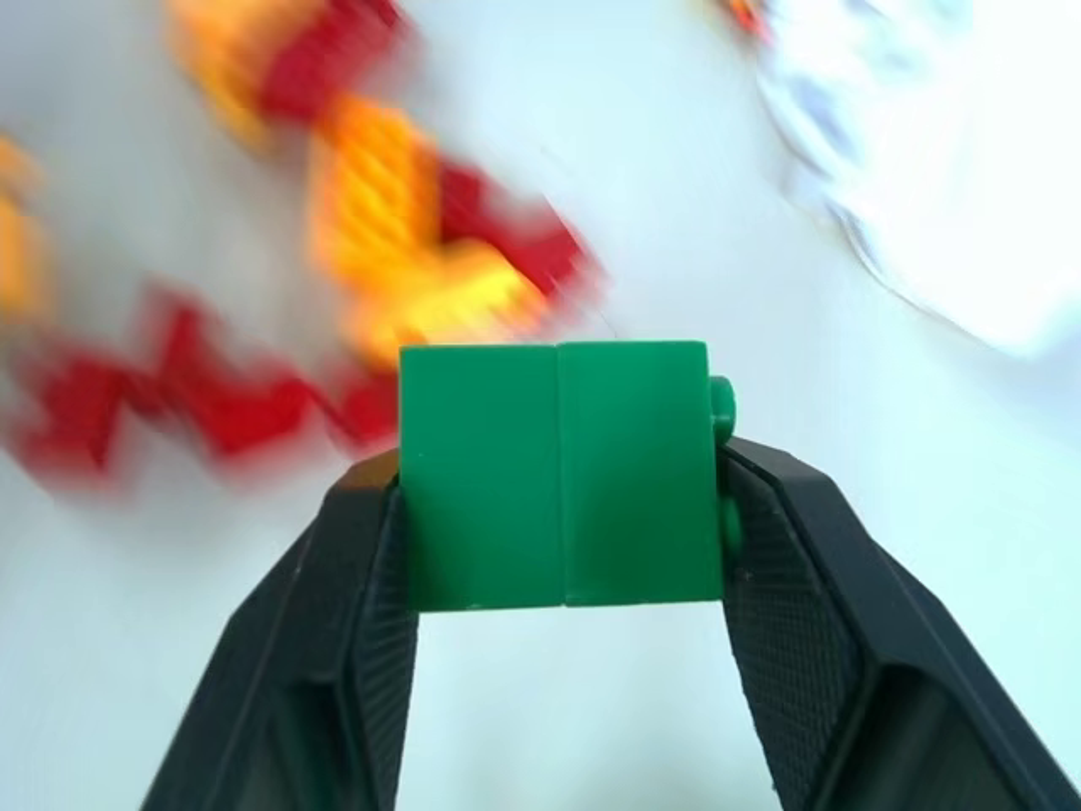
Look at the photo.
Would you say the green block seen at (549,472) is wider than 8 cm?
no
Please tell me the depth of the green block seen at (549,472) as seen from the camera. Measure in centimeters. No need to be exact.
8 cm
